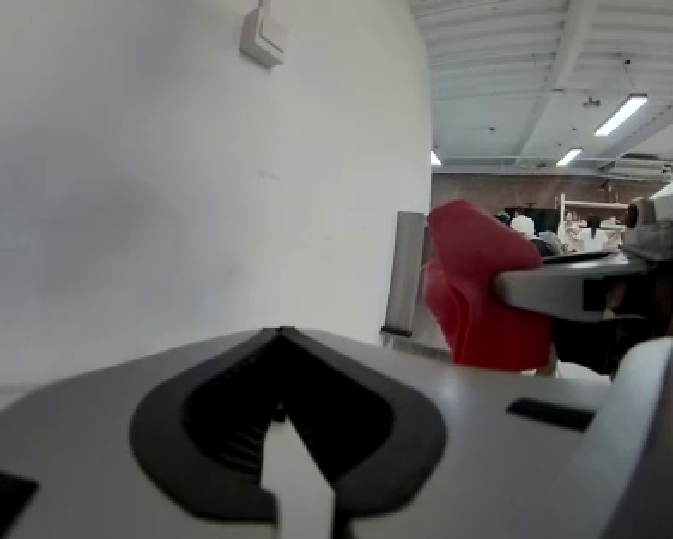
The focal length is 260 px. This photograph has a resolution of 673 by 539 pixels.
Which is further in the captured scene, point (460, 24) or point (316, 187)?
point (460, 24)

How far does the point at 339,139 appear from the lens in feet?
2.22

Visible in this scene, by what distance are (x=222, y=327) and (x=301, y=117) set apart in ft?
1.56

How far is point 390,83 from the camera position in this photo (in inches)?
39.09

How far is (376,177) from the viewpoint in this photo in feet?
3.15

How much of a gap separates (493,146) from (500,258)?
524.0cm

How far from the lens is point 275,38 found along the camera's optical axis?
0.34m

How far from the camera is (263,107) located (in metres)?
0.41

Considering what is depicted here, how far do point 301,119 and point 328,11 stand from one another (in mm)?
398

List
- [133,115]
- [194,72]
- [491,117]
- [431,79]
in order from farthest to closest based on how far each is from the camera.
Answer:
[491,117], [431,79], [194,72], [133,115]

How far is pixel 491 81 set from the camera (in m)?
2.18

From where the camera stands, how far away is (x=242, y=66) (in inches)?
13.48

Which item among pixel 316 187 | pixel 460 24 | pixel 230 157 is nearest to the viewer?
pixel 230 157

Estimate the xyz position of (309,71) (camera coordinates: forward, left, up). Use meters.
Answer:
(0.506, 0.043, 0.470)

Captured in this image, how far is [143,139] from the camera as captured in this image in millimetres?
245

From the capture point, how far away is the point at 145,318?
316mm

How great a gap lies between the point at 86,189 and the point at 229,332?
34.9 cm

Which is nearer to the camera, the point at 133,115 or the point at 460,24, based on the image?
the point at 133,115

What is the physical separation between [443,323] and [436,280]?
1.49 inches

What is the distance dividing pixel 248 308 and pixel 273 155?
312 millimetres

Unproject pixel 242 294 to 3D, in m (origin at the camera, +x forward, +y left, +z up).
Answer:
(0.482, 0.176, -0.052)

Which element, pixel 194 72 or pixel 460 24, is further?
pixel 460 24

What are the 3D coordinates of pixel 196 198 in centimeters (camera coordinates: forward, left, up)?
(34.3, 21.0, 10.3)
